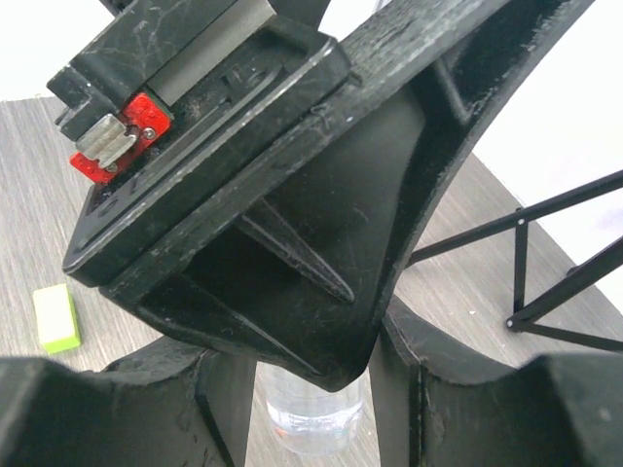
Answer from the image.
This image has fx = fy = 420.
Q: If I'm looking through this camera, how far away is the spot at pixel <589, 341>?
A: 373 millimetres.
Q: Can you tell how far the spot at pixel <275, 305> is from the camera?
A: 85 millimetres.
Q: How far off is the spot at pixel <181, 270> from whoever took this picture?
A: 71 millimetres.
